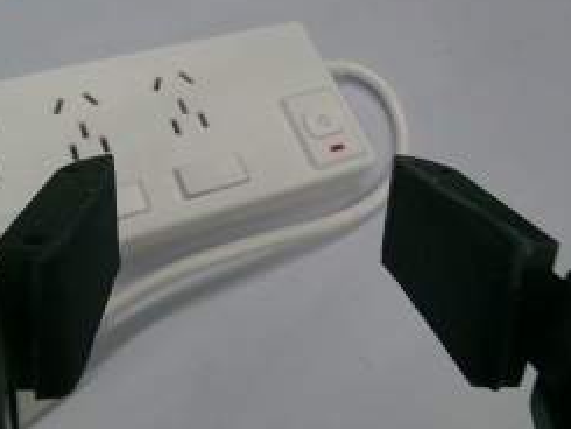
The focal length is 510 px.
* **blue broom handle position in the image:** Blue broom handle not visible
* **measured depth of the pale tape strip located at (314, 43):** Not in frame
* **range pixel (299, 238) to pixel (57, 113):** 11.5 centimeters
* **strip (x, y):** (75, 143)
